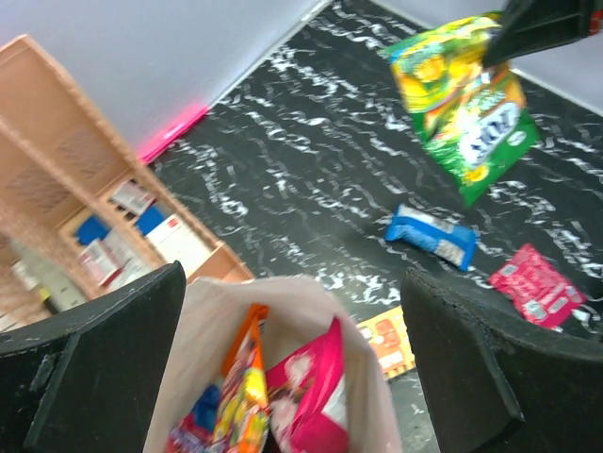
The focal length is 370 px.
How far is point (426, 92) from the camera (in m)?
0.343
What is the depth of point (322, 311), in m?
0.316
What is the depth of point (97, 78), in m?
0.510
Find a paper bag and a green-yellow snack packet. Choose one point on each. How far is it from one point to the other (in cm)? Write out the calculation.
Paper bag: at (217, 306), depth ≈ 36.5 cm
Green-yellow snack packet: at (472, 120), depth ≈ 35.9 cm
Offset across the image ≈ 31.0 cm
Depth offset = 36.5 − 35.9 = 0.6 cm
Total distance = √(offset across the image² + depth offset²) = √(31.0² + 0.6²) = 31.0 cm
